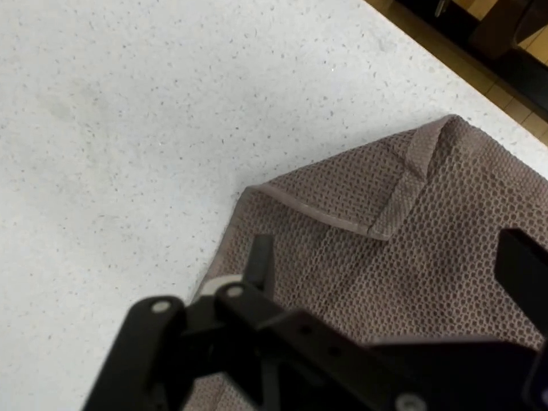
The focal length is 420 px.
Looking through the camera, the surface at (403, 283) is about 311 mm away.
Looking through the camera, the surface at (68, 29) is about 354 mm away.
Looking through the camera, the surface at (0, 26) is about 372 mm away.
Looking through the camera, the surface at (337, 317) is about 331 mm away.
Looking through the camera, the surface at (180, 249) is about 361 mm away.
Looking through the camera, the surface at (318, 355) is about 82 mm away.
